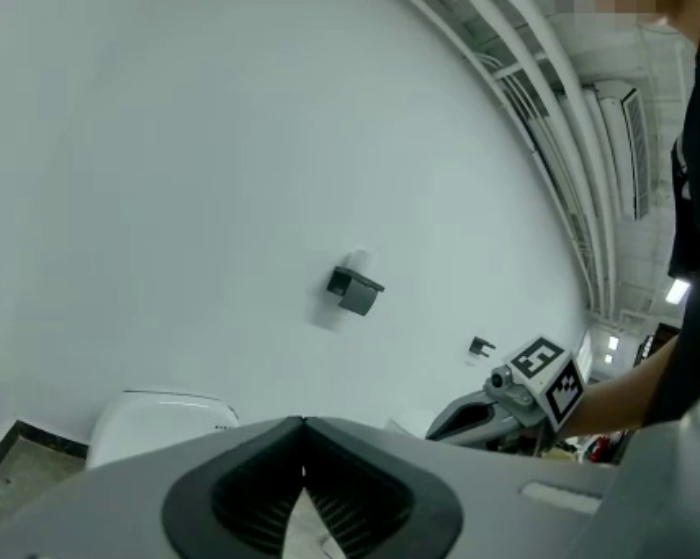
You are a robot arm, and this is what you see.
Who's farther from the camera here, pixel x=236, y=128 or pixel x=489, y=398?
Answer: pixel x=236, y=128
